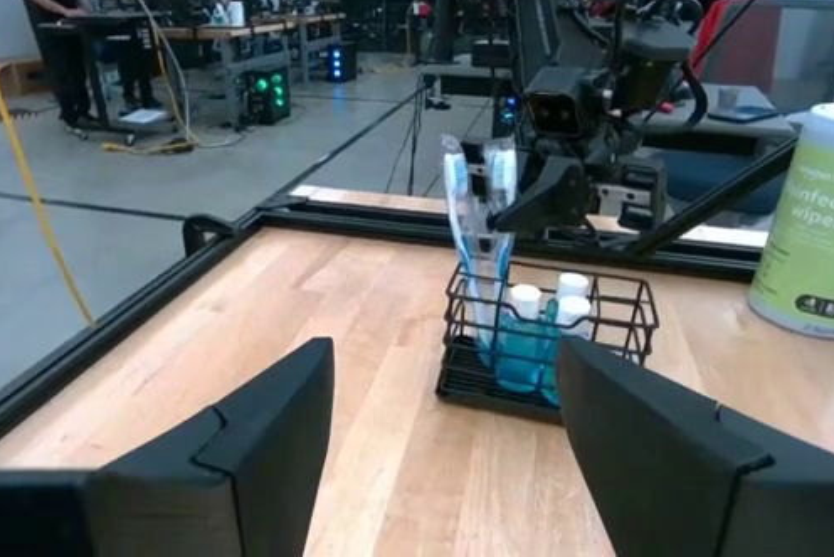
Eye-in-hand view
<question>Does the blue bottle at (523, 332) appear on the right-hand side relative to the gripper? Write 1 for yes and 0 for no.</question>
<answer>1</answer>
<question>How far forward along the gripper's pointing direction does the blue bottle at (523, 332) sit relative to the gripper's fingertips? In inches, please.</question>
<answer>10.4 in</answer>
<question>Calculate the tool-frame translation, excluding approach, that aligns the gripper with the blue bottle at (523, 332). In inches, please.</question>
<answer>right: 3.4 in and down: 5.2 in</answer>
